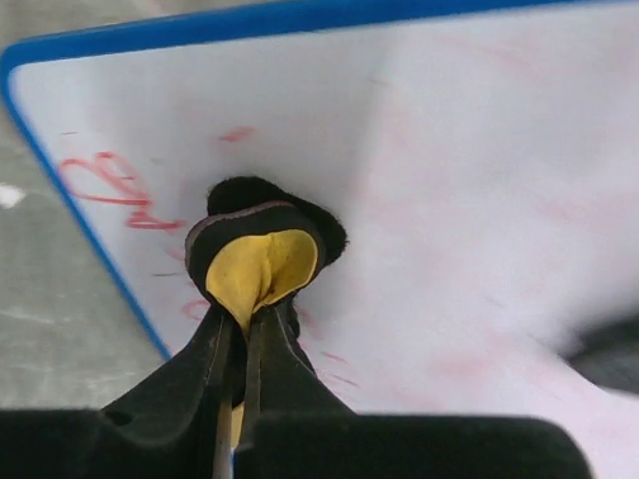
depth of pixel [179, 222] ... 172 mm
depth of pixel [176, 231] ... 177 mm
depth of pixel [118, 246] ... 198 mm
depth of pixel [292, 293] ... 132 mm
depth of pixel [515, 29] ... 98 mm
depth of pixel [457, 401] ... 174 mm
